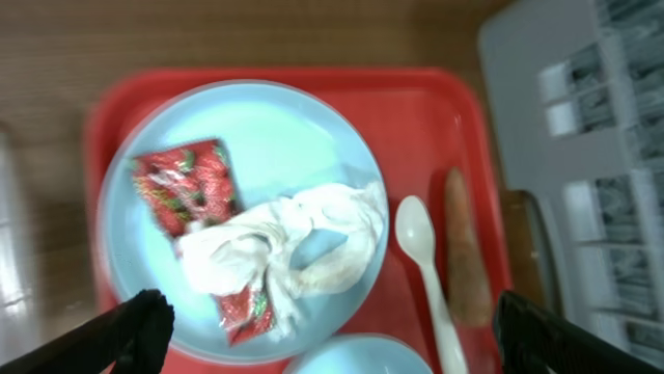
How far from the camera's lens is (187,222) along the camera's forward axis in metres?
0.225

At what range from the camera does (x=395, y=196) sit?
28.7cm

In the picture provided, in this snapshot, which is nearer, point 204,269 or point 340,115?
point 204,269

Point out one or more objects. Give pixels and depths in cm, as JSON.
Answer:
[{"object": "red wrapper", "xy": [183, 182], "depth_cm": 22.9}, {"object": "pale blue plate", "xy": [291, 124], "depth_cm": 26.0}]

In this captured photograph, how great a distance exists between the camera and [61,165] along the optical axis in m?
0.221

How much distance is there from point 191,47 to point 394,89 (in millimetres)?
169

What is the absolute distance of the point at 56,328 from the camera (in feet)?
0.686

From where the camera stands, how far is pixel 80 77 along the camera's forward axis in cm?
23.0

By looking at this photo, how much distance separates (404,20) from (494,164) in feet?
0.527

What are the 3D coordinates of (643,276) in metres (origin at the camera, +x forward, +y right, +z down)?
(0.234, 0.218, 0.062)

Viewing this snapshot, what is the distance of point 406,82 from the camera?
0.974 feet

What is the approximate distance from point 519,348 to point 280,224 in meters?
0.190

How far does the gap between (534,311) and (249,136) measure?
0.713 feet

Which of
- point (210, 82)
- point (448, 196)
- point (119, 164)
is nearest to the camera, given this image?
point (119, 164)

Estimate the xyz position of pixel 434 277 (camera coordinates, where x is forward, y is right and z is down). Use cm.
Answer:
(27.4, 8.3, 7.3)

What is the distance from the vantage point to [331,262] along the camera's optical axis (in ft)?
0.841

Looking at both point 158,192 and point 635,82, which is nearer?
point 158,192

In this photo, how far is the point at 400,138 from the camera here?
0.966 feet
